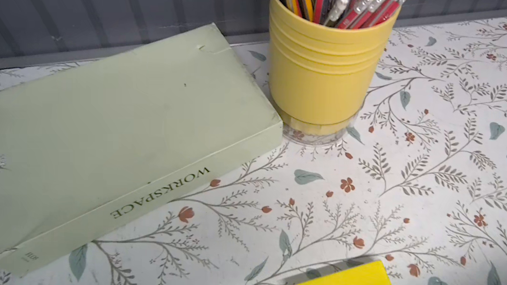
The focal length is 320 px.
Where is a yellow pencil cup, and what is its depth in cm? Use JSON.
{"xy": [322, 59], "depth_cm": 26.9}
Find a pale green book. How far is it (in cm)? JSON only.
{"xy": [93, 142], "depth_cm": 31.1}
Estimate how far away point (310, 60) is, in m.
0.27
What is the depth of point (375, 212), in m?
0.34
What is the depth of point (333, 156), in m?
0.37
